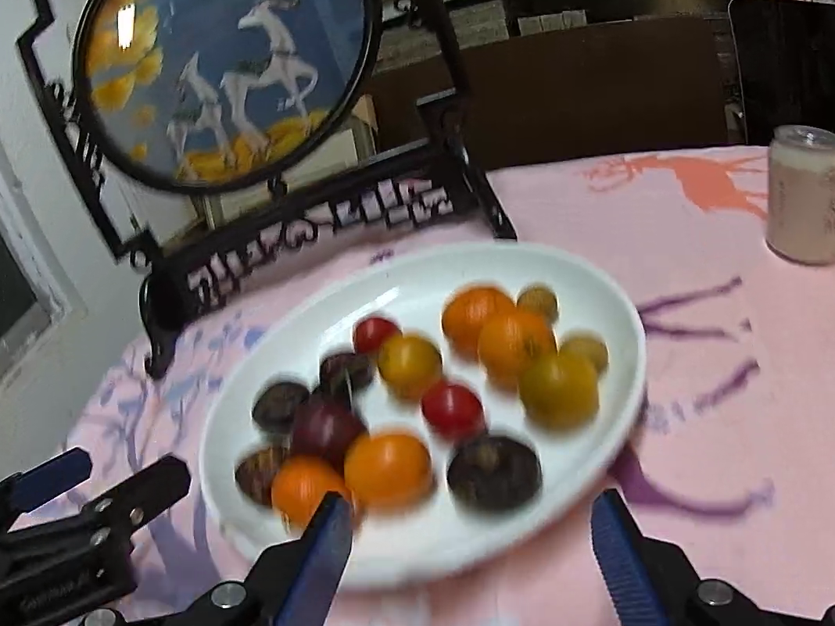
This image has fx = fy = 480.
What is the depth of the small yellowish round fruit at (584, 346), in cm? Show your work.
Physical size ~ 2.5 cm
Opposite edges: (566, 336), (608, 361)
Size in pixels = sqrt((608 - 566)**2 + (361 - 336)**2) = 49 px
Depth = focal length * physical size / size in pixels = 480 * 2.5 / 49 = 24.5 cm
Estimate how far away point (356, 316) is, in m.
0.348
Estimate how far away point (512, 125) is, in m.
1.014
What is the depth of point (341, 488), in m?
0.203
